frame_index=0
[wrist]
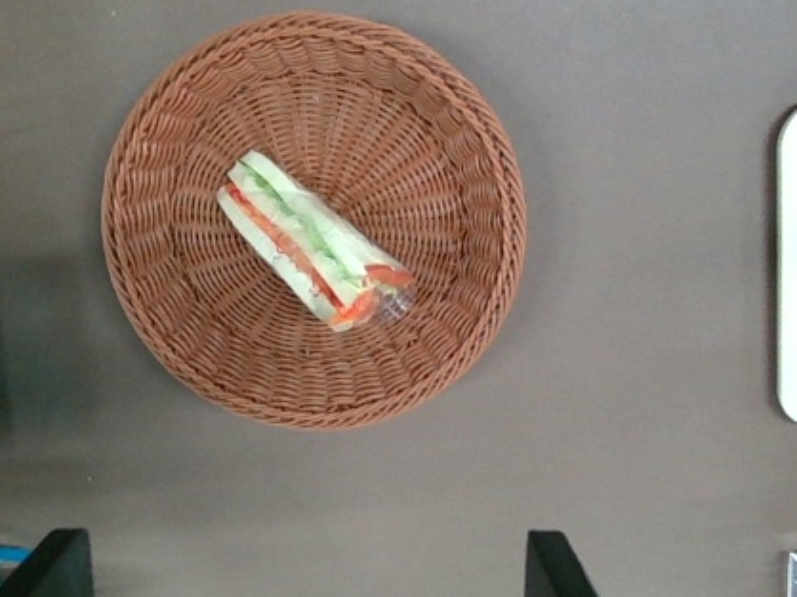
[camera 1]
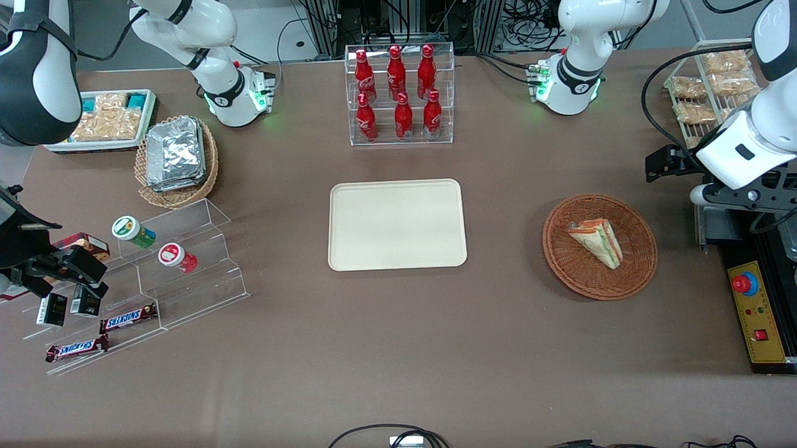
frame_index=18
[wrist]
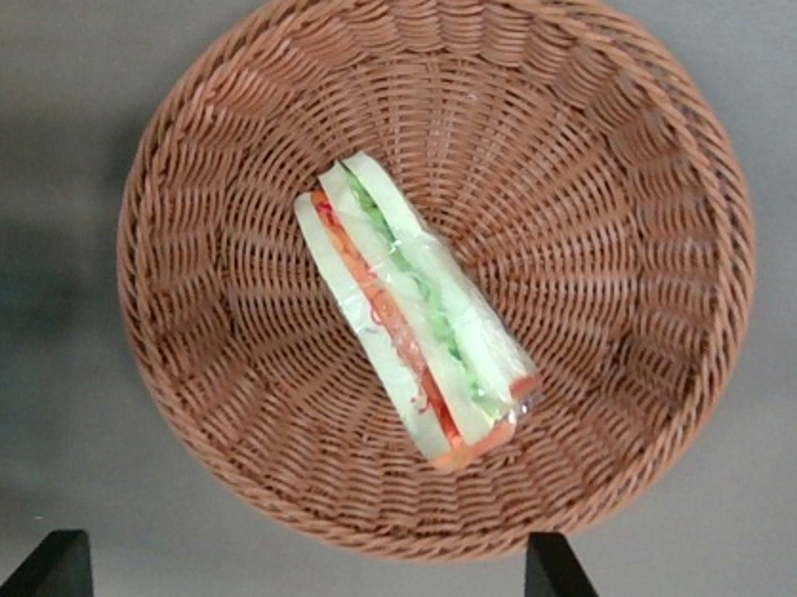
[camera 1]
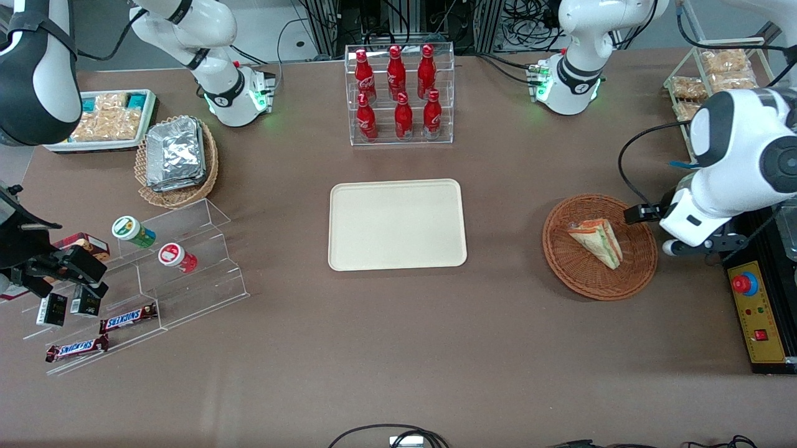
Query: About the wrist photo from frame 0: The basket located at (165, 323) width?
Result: About 291 mm
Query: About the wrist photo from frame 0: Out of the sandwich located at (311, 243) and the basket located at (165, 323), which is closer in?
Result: The sandwich
